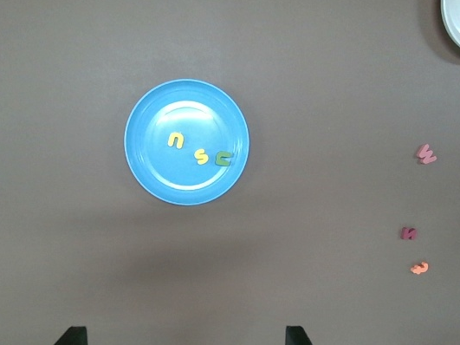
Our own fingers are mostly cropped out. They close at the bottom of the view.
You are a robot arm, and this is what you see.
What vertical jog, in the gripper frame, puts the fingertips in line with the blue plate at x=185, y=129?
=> The TCP, moving up or down in gripper coordinates to center on the blue plate at x=185, y=129, needs to go 0.153 metres up.
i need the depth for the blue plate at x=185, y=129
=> In this image, the depth of the blue plate is roughly 0.547 metres.
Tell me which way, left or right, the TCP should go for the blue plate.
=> To reach the blue plate, the hand has to go left.
